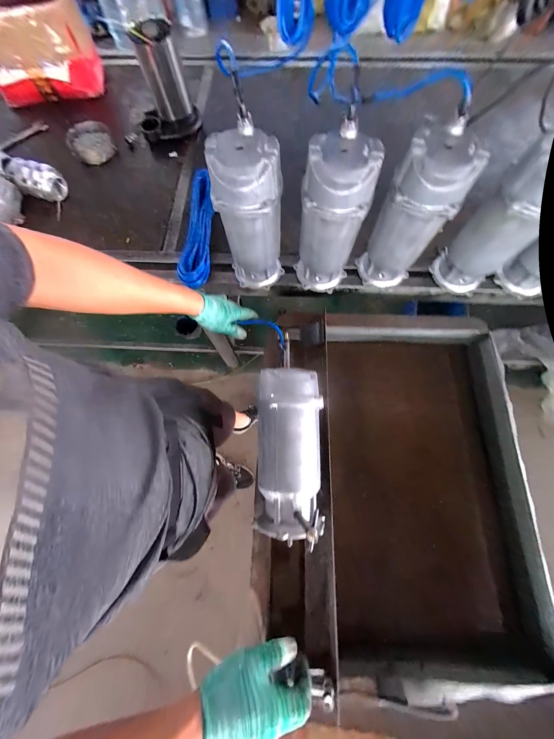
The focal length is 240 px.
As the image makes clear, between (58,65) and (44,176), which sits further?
(58,65)

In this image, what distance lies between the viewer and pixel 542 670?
440 millimetres

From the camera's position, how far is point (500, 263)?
57.3 centimetres

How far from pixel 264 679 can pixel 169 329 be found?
4.807 feet

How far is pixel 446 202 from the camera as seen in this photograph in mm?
431

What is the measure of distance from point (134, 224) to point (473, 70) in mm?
1351

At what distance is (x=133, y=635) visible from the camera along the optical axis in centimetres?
108.9

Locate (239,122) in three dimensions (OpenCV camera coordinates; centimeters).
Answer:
(-6.3, -41.0, 40.2)

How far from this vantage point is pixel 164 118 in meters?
0.841

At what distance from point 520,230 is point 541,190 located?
69 millimetres

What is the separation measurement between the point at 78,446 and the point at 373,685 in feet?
2.128

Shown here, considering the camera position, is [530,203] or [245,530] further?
[245,530]

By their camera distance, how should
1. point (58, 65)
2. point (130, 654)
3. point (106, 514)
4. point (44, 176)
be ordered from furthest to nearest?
1. point (130, 654)
2. point (58, 65)
3. point (44, 176)
4. point (106, 514)

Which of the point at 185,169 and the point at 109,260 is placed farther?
the point at 185,169

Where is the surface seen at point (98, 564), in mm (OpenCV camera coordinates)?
(-157, 172, 214)

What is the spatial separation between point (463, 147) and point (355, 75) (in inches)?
38.36

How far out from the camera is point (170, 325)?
1.465 metres

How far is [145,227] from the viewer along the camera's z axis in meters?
0.758

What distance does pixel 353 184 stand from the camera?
399 millimetres

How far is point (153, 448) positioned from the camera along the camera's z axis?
304mm

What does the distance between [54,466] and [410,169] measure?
2.051ft

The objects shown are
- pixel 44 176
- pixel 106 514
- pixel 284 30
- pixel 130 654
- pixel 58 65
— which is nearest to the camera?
pixel 106 514

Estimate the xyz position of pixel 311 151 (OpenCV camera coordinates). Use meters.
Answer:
(0.056, -0.354, 0.395)
